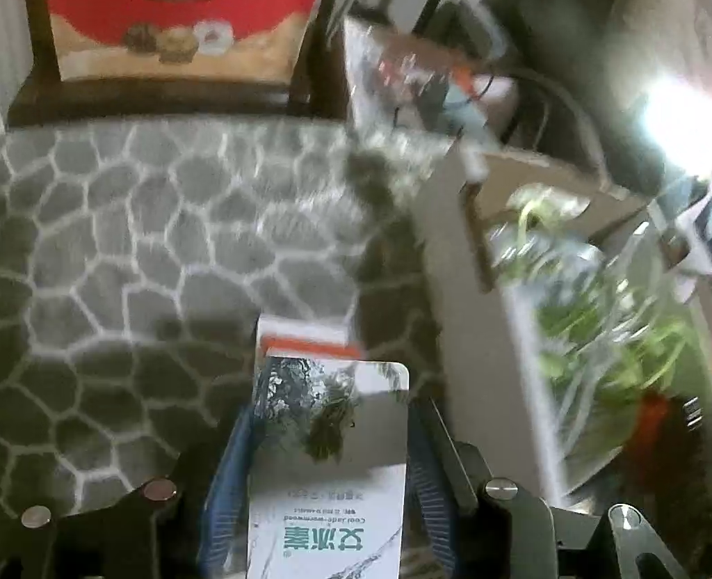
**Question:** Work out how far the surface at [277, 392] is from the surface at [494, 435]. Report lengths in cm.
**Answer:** 9.5 cm

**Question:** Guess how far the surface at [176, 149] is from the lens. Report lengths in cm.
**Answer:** 21.6 cm

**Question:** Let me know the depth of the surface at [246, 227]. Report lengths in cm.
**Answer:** 21.0 cm

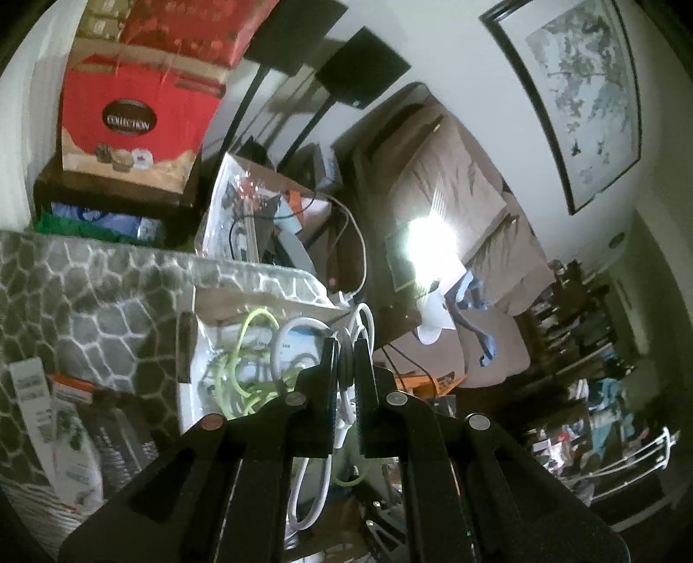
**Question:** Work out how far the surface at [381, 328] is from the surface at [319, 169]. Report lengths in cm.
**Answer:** 59.0 cm

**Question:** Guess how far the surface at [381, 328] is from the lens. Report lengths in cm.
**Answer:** 53.1 cm

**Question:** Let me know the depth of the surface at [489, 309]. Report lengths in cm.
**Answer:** 150.1 cm

